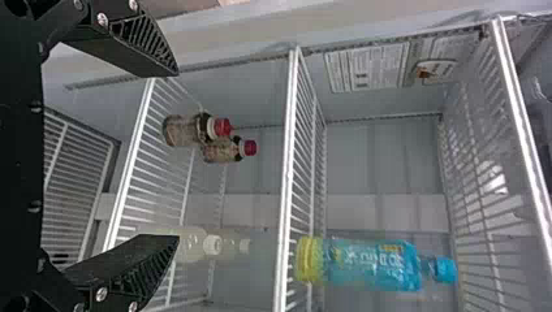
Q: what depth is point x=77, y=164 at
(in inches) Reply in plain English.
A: Relative to the camera, point x=77, y=164 sits at a depth of 33.7 inches.
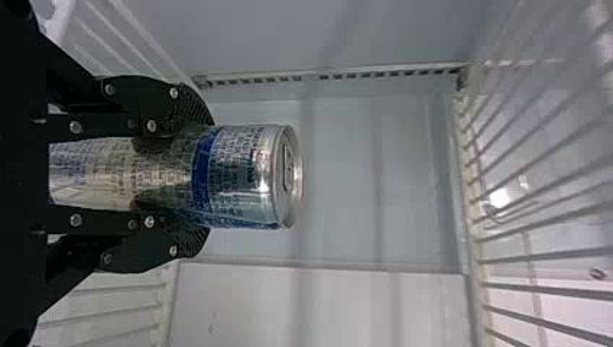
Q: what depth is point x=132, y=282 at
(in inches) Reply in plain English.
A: Relative to the camera, point x=132, y=282 sits at a depth of 10.6 inches.
